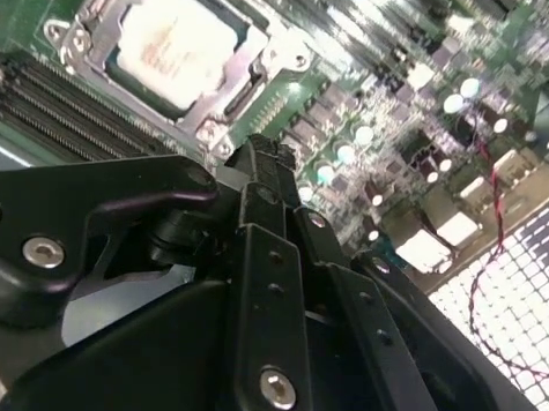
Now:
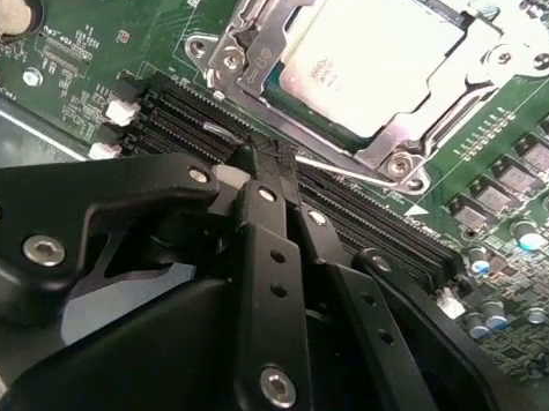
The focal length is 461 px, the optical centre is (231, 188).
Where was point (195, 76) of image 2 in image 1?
[52, 54]
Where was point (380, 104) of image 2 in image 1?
[192, 83]
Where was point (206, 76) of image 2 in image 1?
[60, 54]
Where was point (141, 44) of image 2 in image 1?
[7, 24]
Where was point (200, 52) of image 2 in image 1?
[56, 35]
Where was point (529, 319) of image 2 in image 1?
hidden
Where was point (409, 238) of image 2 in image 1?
hidden
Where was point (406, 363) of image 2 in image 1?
on the gripper
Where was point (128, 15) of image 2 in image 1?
out of view
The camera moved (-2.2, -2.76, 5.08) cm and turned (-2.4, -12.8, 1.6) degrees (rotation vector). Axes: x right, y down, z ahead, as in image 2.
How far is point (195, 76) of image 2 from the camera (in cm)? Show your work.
Match in image 1: (52, 54)
Lens distortion: small
Corrected for the turn = (52, 54) rotated by (2.4, 12.8, -1.6) degrees = (158, 45)
Shift in x = 158 - 195 = -37 px
Pixels from centre = 158 - 231 = -73 px
Depth = (focal length · move right - pixels from centre · move ahead) / shift = (461 · (-2.2) - (-73) · 5.08) / (-37) = (-1014.2 - (-370.84)) / (-37) = -643.36 / (-37) = 17.4 cm
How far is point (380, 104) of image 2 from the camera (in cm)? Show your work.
Match in image 1: (192, 83)
Lens distortion: small
Corrected for the turn = (192, 83) rotated by (2.4, 12.8, -1.6) degrees = (292, 61)
Shift in x = 292 - 380 = -88 px
Pixels from centre = 292 - 231 = 61 px
Depth = (focal length · move right - pixels from centre · move ahead) / shift = (461 · (-2.2) - 61 · 5.08) / (-88) = (-1014.2 - 309.88) / (-88) = -1324.08 / (-88) = 15.0 cm
